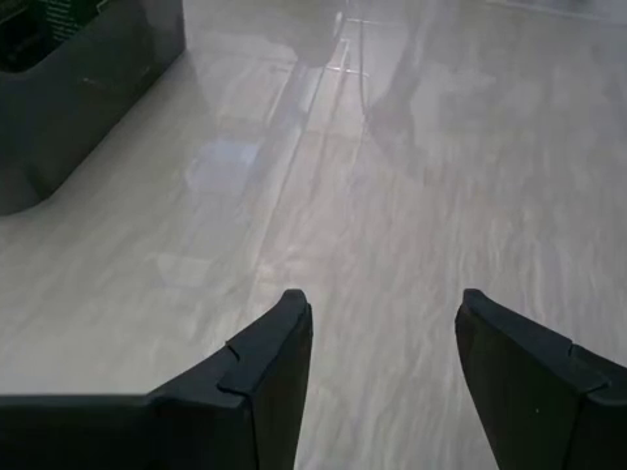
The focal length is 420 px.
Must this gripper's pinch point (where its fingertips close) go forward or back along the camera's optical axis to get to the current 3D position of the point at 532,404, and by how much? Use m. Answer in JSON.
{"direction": "back", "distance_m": 0.041}

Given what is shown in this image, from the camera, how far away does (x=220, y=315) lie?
0.185 meters

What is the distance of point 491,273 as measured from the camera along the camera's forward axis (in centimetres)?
19.6

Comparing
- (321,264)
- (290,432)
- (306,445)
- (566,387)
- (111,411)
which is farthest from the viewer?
(321,264)

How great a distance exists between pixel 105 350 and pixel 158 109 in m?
0.162

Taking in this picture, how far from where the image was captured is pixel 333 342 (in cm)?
17.6

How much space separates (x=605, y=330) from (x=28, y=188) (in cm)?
27.8

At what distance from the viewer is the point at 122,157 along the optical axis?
0.247 m

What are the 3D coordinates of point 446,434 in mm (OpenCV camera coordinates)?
(49, 74, 152)

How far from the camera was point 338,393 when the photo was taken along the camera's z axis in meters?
0.163

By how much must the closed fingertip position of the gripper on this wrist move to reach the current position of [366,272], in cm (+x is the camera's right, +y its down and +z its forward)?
(0.7, -0.3, 8.9)

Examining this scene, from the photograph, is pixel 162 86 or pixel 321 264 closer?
pixel 321 264

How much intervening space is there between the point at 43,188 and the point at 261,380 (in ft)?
0.681

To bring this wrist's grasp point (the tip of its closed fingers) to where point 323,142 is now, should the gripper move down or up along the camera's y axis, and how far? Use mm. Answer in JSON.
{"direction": "up", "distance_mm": 75}

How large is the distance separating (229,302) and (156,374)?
0.040 metres

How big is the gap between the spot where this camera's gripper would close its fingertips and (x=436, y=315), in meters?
0.085

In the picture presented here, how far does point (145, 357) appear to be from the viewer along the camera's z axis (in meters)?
0.173

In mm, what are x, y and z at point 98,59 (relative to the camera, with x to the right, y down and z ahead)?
(-114, -94, 234)

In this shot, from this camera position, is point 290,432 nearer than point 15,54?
Yes

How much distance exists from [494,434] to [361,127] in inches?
8.35

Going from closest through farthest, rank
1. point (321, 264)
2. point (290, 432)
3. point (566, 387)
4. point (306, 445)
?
point (566, 387)
point (290, 432)
point (306, 445)
point (321, 264)

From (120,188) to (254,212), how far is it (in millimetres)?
73

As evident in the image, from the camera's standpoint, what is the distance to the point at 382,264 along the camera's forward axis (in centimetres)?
20.0

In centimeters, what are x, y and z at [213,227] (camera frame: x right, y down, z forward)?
(-4.9, -0.4, 21.4)

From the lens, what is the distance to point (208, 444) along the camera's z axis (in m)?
0.047

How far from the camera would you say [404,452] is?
14.9cm

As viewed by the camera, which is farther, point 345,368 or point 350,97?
point 350,97
